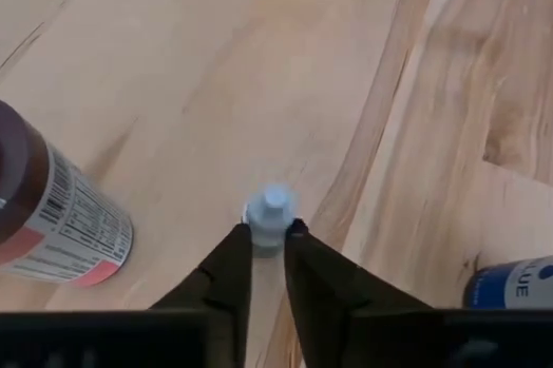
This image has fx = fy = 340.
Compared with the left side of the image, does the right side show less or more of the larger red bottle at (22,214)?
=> less
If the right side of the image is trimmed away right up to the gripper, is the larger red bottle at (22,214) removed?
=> no
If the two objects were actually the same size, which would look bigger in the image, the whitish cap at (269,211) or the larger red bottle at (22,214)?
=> the larger red bottle
